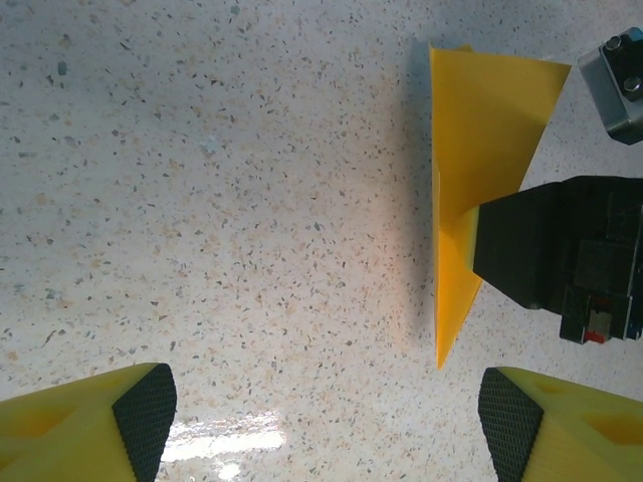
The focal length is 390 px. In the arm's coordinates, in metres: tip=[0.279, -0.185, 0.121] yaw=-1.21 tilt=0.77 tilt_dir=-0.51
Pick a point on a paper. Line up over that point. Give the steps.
Paper: at (494, 100)
Where the gripper would land: (188, 311)
Offset right in the image ≈ 0.156 m
Offset up in the image ≈ 0.113 m
Image right, in the arm's axes = (cos(yaw), sin(yaw)) = (cos(-1.21), sin(-1.21)) = (0.353, -0.936)
Image up, in the arm's axes = (-sin(yaw), cos(yaw)) = (0.936, 0.353)
Move = offset right · image right + offset up · image up = 0.156 · (0.353, -0.936) + 0.113 · (0.936, 0.353) = (0.161, -0.106) m
Goal = tip + move = (0.279, -0.185) + (0.161, -0.106) = (0.440, -0.291) m
Distance to move = √(0.161² + (-0.106)²) = 0.193 m
Lined up before the move (within 0.02 m)? 0.193 ≥ 0.02, so no
